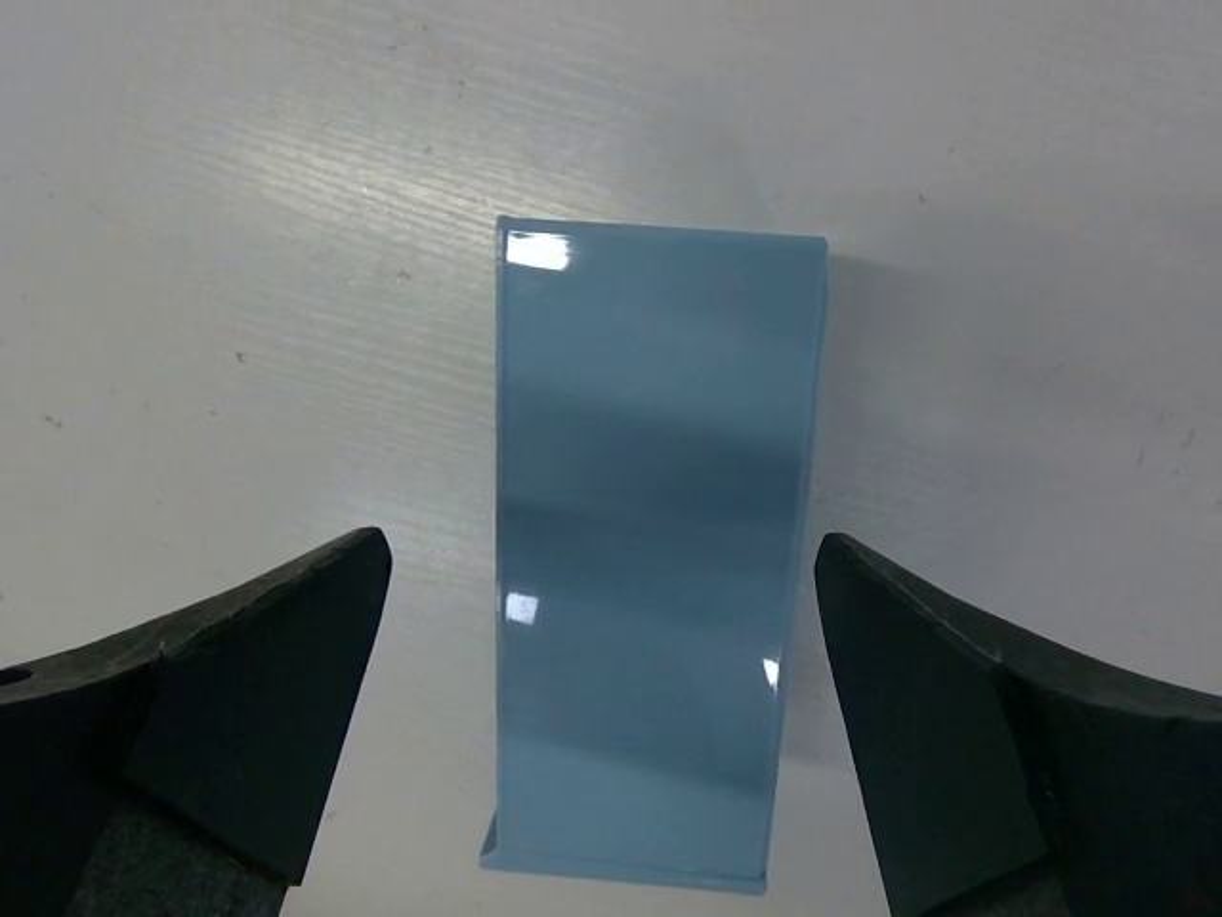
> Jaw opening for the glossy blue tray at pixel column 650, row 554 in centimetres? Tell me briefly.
The glossy blue tray at pixel column 650, row 554 has a width of 7 centimeters.
